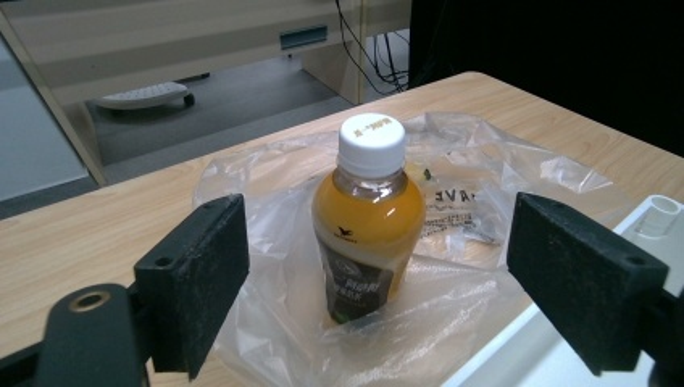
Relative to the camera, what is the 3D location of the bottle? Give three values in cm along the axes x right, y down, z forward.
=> (1.2, 0.4, 16.1)
